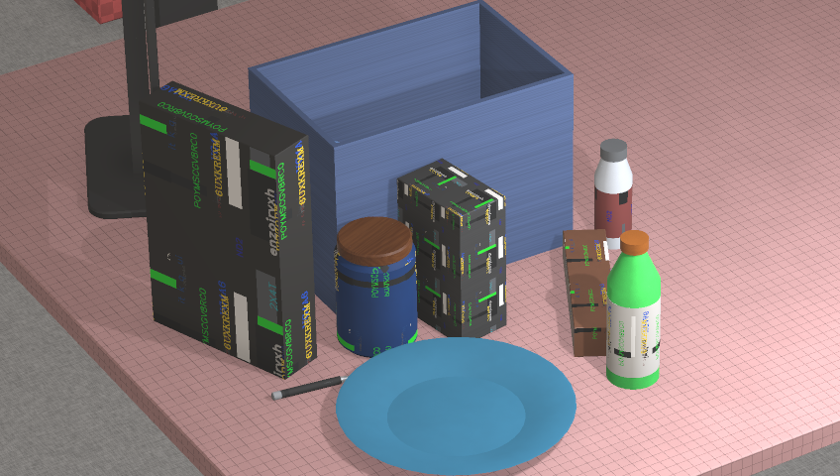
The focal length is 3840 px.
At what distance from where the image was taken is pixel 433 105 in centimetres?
440.3

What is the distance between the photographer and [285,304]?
407.8 cm

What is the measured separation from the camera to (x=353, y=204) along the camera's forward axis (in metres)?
4.16

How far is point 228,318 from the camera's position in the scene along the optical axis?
4140 mm

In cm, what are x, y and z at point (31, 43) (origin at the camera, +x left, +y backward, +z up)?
(66.1, -653.0, 33.1)

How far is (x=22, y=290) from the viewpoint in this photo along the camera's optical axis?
5883mm

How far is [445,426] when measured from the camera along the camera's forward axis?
403.9 centimetres

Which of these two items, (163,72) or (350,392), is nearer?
(350,392)

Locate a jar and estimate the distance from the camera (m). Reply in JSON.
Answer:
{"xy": [375, 286], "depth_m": 4.099}

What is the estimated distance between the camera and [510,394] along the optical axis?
4087mm

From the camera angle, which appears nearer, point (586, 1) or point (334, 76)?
point (334, 76)

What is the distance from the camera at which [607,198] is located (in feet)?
14.10

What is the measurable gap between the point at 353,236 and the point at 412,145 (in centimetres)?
12.4

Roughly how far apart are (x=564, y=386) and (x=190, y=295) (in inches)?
16.62

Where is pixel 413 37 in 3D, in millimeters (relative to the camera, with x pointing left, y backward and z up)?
(7, -4341, 227)

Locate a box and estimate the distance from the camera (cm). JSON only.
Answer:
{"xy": [456, 249], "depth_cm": 410.9}

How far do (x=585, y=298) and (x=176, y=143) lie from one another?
0.48 metres

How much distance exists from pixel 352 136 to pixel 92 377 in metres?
1.42
